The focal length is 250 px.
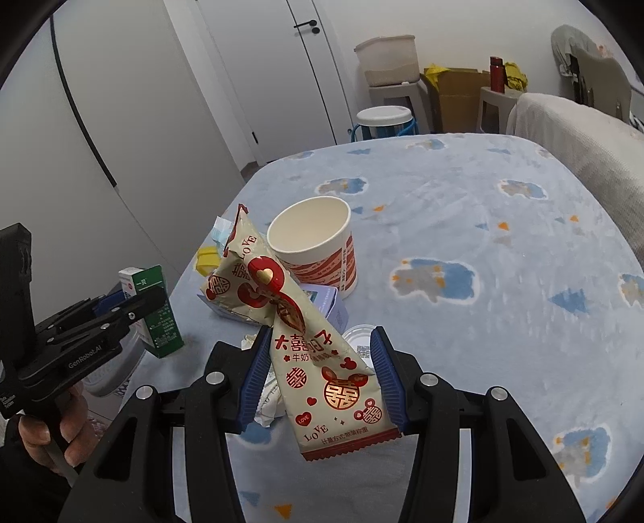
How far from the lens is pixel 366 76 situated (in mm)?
1055

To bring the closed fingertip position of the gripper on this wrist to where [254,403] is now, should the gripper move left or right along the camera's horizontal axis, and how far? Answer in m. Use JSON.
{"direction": "left", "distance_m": 0.026}

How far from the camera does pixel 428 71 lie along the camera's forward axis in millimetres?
913

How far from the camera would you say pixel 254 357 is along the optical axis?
8.8 centimetres

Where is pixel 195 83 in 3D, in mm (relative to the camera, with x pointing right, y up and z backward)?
(-486, 715, -649)

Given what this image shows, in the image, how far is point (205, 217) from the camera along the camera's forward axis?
0.796m

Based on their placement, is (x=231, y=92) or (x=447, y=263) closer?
(x=447, y=263)

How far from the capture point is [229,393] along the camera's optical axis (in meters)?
0.069

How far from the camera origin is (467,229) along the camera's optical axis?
9.69 inches

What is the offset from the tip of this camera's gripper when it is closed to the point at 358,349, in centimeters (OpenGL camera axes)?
(2.8, -2.9, -6.4)

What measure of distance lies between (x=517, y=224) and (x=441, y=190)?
4.76 inches

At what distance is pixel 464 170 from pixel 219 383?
419 mm

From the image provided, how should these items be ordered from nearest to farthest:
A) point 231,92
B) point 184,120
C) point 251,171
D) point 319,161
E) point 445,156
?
point 445,156 → point 319,161 → point 184,120 → point 231,92 → point 251,171

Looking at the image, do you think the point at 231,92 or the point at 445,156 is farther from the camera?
the point at 231,92

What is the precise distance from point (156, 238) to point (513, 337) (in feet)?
2.616

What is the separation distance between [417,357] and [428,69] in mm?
1466

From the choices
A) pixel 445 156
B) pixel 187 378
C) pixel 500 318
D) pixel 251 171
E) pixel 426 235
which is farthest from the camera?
pixel 251 171

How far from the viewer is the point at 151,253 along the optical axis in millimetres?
583

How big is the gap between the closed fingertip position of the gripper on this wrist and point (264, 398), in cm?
7.5

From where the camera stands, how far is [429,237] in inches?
10.04

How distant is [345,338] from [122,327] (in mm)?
168

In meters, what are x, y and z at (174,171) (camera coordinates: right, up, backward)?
(-0.473, 0.316, -0.645)

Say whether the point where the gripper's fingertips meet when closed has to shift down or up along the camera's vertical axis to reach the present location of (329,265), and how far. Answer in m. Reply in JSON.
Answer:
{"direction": "up", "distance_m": 0.040}

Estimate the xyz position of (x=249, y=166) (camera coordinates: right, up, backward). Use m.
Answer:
(-0.599, 0.844, -1.842)

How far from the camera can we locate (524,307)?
0.165m

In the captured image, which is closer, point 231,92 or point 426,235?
point 426,235

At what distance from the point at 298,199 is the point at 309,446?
362 millimetres
